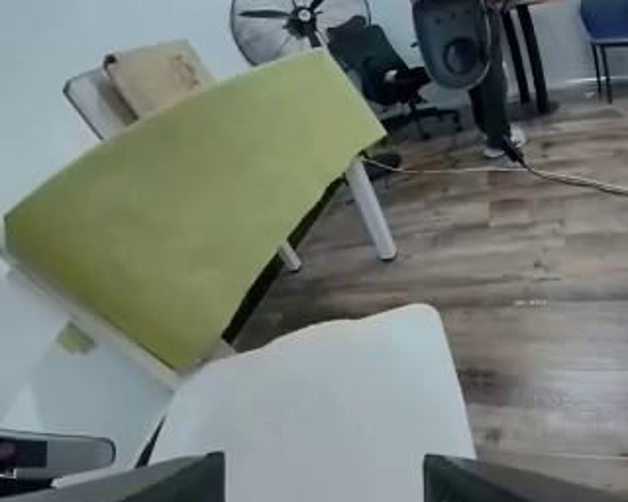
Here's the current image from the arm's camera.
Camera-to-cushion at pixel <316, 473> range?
around 19.4 centimetres
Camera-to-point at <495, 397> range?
around 55.5 centimetres
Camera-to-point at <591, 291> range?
around 63.0 centimetres
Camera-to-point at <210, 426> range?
around 29.5 centimetres
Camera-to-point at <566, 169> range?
around 111.9 centimetres
